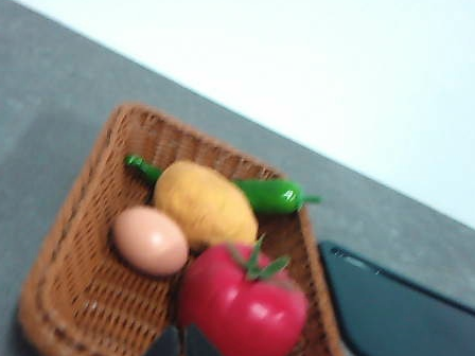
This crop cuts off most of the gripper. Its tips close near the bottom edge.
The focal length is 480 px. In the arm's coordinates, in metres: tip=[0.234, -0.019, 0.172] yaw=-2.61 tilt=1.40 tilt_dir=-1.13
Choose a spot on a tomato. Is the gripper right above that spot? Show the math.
Tomato: pixel (239, 297)
Spot straight below the gripper: below the image
Gap right in the image ≈ 0.070 m
Gap up in the image ≈ 0.129 m
Image right, in the arm's axes = (cos(yaw), sin(yaw)) = (cos(-2.61), sin(-2.61)) = (-0.862, -0.507)
Image up, in the arm's axes = (-sin(yaw), cos(yaw)) = (0.507, -0.862)
Move = gap right × image right + gap up × image up = 0.070 × (-0.862, -0.507) + 0.129 × (0.507, -0.862) = (0.005, -0.147) m
Target = tip + move = (0.234, -0.019) + (0.005, -0.147) = (0.239, -0.166) m
Distance to move = √(0.005² + (-0.147)²) = 0.147 m
Lined up (within 0.02 m)? 0.147 ≥ 0.02, so no
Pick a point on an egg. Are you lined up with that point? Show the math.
Egg: pixel (148, 239)
Spot straight below the gripper: below the image
Gap right in the image ≈ 0.019 m
Gap up in the image ≈ 0.188 m
Image right, in the arm's axes = (cos(yaw), sin(yaw)) = (cos(-2.61), sin(-2.61)) = (-0.862, -0.507)
Image up, in the arm's axes = (-sin(yaw), cos(yaw)) = (0.507, -0.862)
Move = gap right × image right + gap up × image up = 0.019 × (-0.862, -0.507) + 0.188 × (0.507, -0.862) = (0.079, -0.172) m
Target = tip + move = (0.234, -0.019) + (0.079, -0.172) = (0.313, -0.191) m
Distance to move = √(0.079² + (-0.172)²) = 0.189 m
Lined up (within 0.02 m)? 0.189 ≥ 0.02, so no
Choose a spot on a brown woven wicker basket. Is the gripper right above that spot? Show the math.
Brown woven wicker basket: pixel (92, 314)
Spot straight below the gripper: below the image
Gap right in the image ≈ -0.001 m
Gap up in the image ≈ 0.142 m
Image right, in the arm's axes = (cos(yaw), sin(yaw)) = (cos(-2.61), sin(-2.61)) = (-0.862, -0.507)
Image up, in the arm's axes = (-sin(yaw), cos(yaw)) = (0.507, -0.862)
Move = gap right × image right + gap up × image up = -0.001 × (-0.862, -0.507) + 0.142 × (0.507, -0.862) = (0.073, -0.122) m
Target = tip + move = (0.234, -0.019) + (0.073, -0.122) = (0.307, -0.141) m
Distance to move = √(0.073² + (-0.122)²) = 0.142 m
Lined up (within 0.02 m)? 0.142 ≥ 0.02, so no
